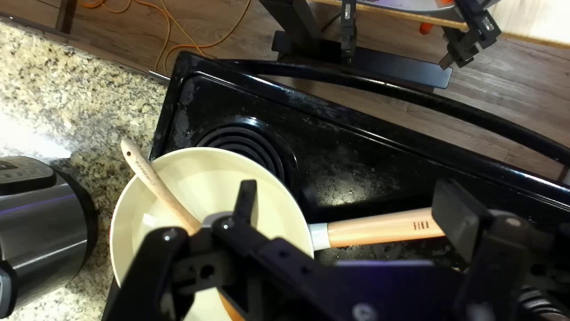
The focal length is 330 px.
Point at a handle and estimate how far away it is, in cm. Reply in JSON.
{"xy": [406, 225], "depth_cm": 39.3}
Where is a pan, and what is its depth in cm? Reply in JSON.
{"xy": [202, 172], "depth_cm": 46.6}
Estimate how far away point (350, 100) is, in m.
1.313
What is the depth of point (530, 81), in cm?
120.3
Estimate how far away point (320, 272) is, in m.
0.084
